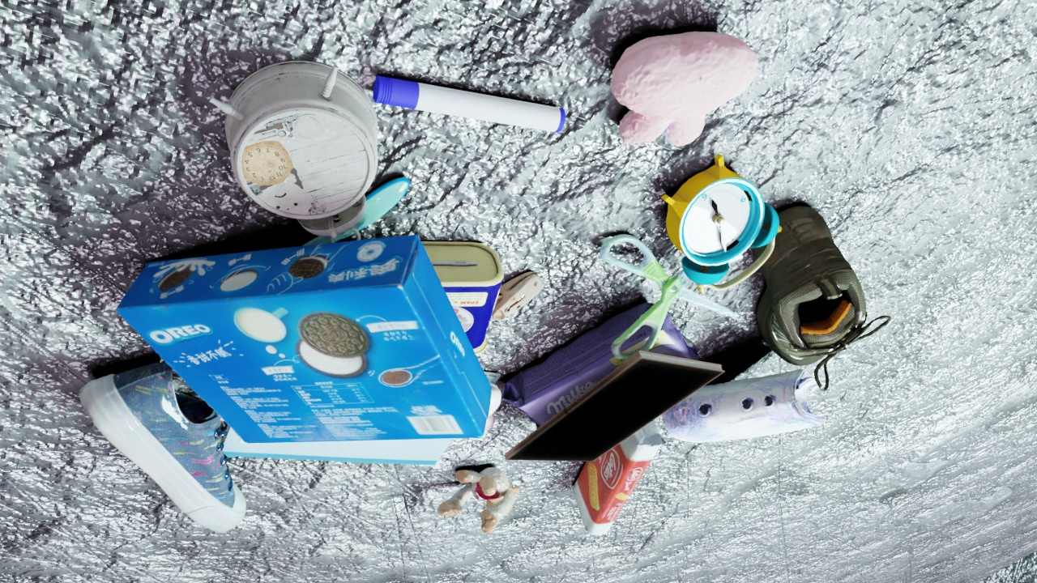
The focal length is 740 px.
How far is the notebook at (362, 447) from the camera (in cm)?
78.9
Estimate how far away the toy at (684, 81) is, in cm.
55.8
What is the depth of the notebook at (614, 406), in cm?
79.4
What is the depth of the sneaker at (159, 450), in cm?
71.5
